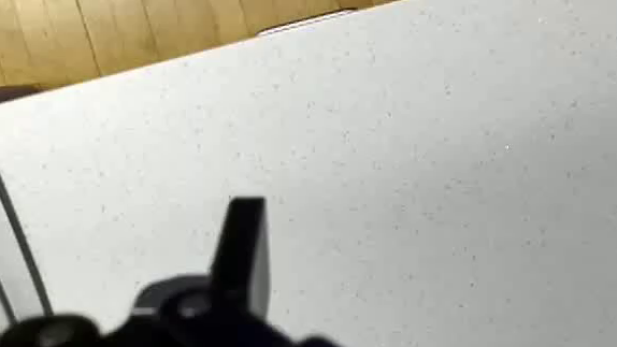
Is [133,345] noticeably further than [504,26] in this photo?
No

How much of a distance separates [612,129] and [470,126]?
0.11 meters

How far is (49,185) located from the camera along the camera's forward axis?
2.055 feet

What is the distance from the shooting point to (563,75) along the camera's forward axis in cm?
60.2

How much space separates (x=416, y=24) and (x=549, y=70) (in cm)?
11.0

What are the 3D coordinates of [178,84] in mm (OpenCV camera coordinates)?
(-100, -69, 607)

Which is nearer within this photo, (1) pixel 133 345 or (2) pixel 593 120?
(1) pixel 133 345

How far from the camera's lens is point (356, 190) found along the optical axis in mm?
626

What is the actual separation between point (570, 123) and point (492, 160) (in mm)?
67

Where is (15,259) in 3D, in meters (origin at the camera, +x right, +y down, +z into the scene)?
(-0.234, 0.068, 0.640)

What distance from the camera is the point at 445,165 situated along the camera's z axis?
0.62 meters

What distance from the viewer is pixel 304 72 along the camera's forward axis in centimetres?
60.3

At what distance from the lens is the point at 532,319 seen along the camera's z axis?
650 millimetres

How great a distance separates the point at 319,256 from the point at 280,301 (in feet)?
0.17

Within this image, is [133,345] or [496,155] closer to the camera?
[133,345]

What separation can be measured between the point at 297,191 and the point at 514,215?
176 millimetres

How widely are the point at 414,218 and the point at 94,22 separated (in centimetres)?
98.2

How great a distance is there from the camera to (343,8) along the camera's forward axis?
4.643 feet

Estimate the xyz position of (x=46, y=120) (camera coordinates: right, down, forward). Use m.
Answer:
(-0.203, -0.041, 0.614)

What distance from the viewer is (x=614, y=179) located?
0.62 metres

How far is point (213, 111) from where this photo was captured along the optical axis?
611 millimetres
